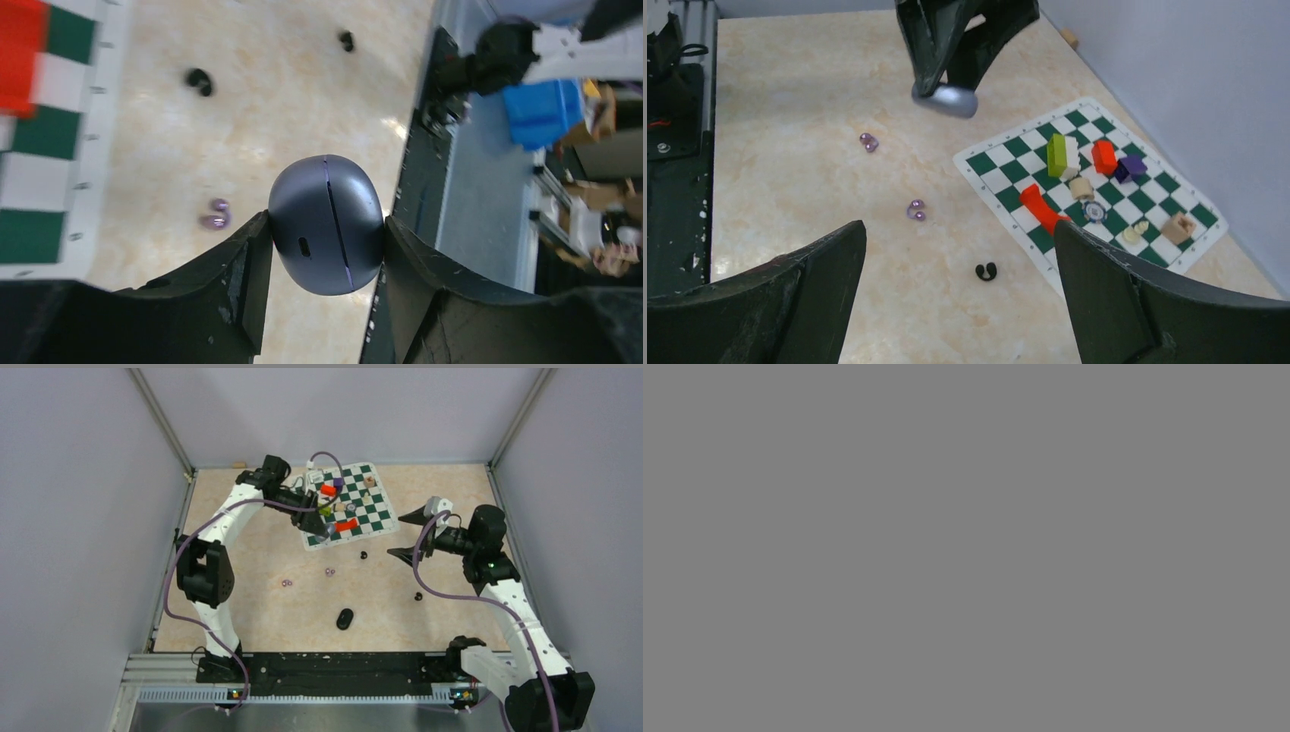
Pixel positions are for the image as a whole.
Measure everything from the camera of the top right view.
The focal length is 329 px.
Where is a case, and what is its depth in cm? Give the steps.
Pixel: (945, 100)
Opposite edges: (940, 112), (947, 85)
Span in the image = √((947 − 940)² + (112 − 85)²) = 28 px
Physical span ≈ 2.4 cm
Depth = focal length × physical span ÷ span in the image = 329 × 2.4 ÷ 28 = 28.2 cm
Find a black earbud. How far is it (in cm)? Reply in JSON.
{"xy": [985, 270], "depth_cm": 42.0}
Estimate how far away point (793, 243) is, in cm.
40.5
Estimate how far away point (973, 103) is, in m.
0.29
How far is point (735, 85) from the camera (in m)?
0.54
